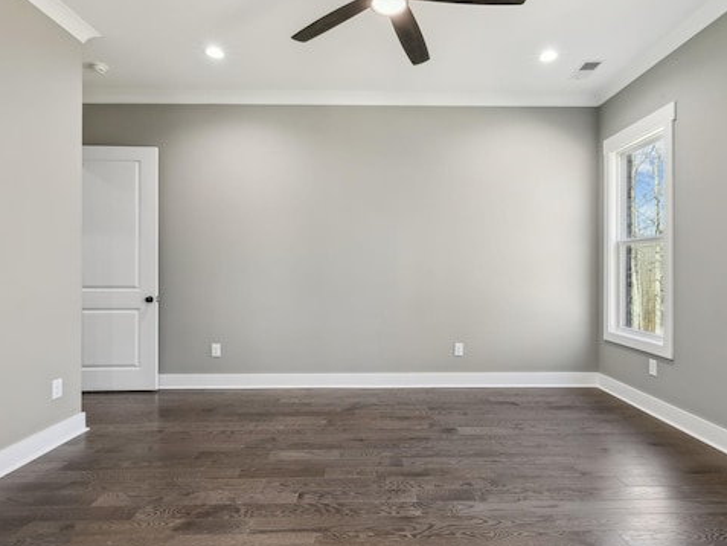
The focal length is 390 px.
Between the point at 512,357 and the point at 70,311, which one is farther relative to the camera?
the point at 512,357

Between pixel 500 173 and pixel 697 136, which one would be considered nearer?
pixel 697 136

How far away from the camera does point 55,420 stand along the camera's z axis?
2593 mm

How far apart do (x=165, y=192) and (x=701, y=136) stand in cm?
425

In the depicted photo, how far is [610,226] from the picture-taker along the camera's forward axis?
11.4 feet

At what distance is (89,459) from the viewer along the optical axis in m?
2.37

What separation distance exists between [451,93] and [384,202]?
1.18 metres

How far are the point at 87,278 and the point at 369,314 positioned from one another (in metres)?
2.51

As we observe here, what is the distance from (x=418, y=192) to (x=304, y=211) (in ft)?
3.57

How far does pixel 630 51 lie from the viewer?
2.88 m

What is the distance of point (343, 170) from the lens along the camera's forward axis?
3.75 meters

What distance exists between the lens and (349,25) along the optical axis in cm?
267

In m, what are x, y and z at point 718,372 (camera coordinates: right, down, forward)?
(2.22, 0.62, 2.31)

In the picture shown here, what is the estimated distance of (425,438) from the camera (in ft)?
8.33

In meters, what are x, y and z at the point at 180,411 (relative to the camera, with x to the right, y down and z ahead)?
(-1.42, 1.09, 3.18)

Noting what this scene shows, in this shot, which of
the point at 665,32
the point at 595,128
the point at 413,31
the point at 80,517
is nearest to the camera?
the point at 80,517

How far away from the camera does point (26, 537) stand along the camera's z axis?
168 centimetres

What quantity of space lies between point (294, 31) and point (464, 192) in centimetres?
192

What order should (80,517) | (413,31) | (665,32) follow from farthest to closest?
(665,32)
(413,31)
(80,517)

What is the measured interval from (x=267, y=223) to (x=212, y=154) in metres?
0.81

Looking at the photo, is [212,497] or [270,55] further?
[270,55]

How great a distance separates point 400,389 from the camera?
3.62 metres

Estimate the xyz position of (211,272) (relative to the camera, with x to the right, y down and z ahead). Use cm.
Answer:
(-140, 0, 377)
